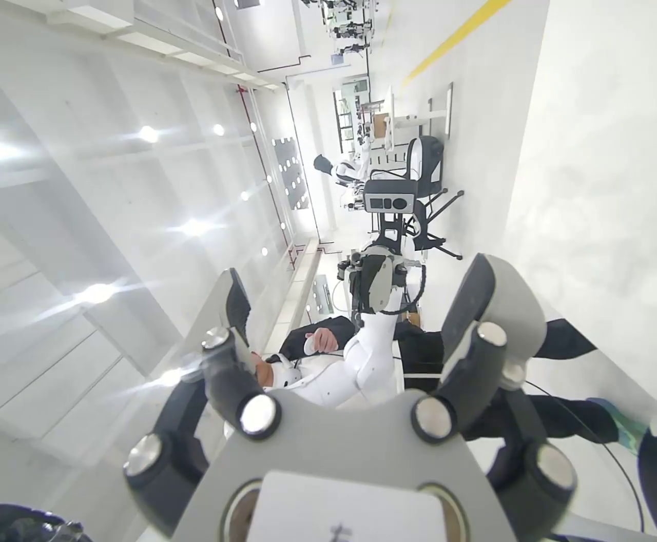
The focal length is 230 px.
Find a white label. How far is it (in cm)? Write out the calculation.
Location: (297, 507)
Edge pixels: (256, 506), (441, 506)
Size in the image = 441 − 256 = 185 px
Physical size ≈ 3.5 cm
Distance = focal length × physical size / size in the image = 230 × 3.5 / 185 = 4.4 cm
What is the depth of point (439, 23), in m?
2.33
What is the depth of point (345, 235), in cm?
643.2
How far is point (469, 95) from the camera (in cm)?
190.8
